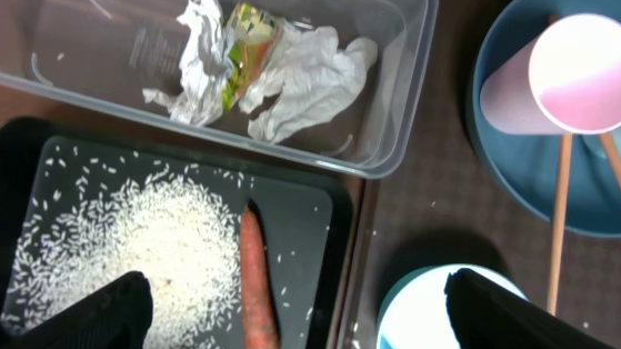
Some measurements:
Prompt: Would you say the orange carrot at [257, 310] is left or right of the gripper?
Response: left

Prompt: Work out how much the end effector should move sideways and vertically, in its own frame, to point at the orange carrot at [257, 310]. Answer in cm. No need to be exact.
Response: 3 cm to the left and 15 cm down

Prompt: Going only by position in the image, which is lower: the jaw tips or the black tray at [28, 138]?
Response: the jaw tips

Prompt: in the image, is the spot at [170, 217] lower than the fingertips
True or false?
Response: false

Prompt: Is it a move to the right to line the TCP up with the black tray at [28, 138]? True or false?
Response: false

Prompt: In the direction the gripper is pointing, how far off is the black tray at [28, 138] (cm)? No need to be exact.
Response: 19 cm

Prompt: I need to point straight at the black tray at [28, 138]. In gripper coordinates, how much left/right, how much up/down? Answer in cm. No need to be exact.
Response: 21 cm to the left and 4 cm down

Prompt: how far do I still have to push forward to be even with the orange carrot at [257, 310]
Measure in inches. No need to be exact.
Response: 5 in

